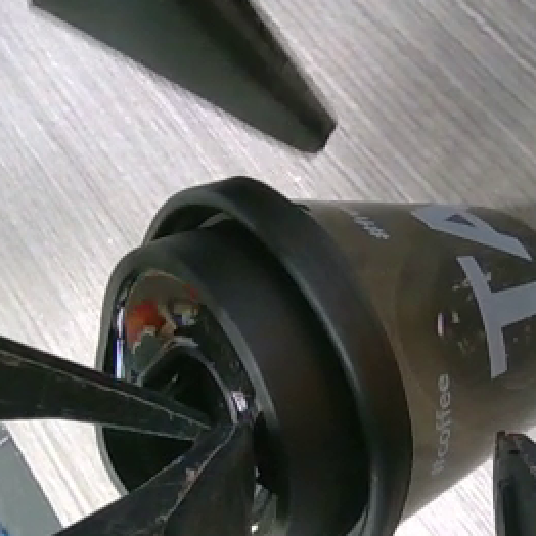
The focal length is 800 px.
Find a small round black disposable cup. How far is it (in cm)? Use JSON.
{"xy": [379, 338], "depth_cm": 14.6}
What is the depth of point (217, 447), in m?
0.130
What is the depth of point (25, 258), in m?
0.396
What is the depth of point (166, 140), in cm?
31.6
